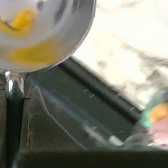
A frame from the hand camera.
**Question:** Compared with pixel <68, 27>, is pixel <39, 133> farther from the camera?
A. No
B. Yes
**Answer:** A

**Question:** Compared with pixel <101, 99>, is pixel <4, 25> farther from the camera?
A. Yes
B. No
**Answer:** B

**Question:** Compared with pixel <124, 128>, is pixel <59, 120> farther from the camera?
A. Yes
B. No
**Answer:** A

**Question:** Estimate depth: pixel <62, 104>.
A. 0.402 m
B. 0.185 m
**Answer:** A

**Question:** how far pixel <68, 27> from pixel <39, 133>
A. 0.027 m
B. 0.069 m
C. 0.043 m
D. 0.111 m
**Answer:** C

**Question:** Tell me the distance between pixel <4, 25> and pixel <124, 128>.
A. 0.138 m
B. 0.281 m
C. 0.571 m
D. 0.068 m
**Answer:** B

